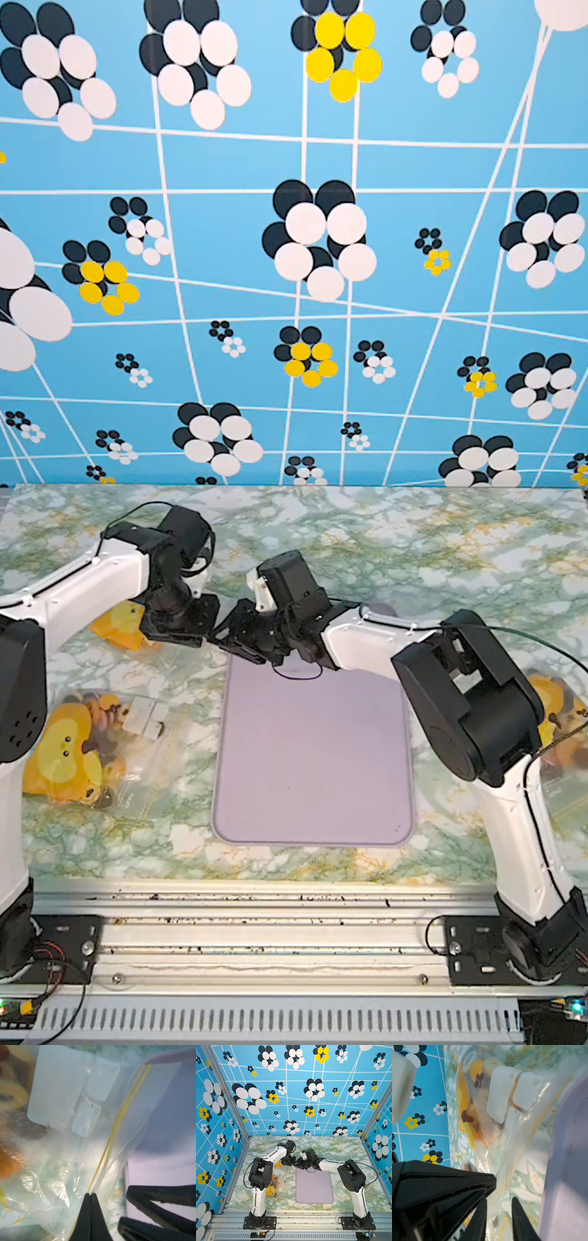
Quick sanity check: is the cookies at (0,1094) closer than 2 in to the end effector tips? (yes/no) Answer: no
